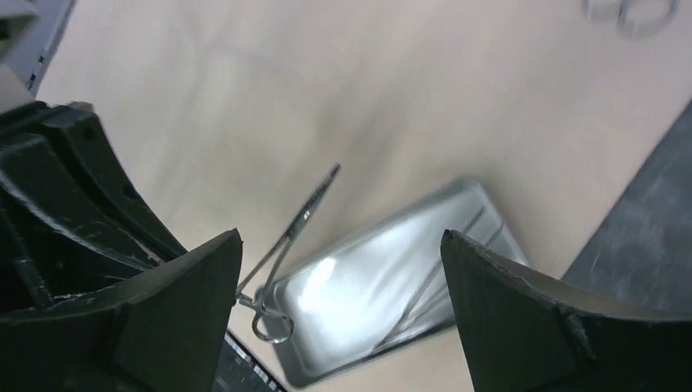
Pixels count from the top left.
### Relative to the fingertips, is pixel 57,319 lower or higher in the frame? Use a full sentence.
In the frame, pixel 57,319 appears lower than the fingertips.

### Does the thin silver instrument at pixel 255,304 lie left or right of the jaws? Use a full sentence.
To reach the thin silver instrument at pixel 255,304, the hand has to go left.

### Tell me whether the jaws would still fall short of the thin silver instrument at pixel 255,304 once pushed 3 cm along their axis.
Yes.

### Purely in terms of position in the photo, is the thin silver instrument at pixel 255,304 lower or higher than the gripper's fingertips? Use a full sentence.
The thin silver instrument at pixel 255,304 is lower in the photo.

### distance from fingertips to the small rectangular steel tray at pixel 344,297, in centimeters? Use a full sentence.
From the fingertips, the distance to the small rectangular steel tray at pixel 344,297 comes to 15.5 cm.

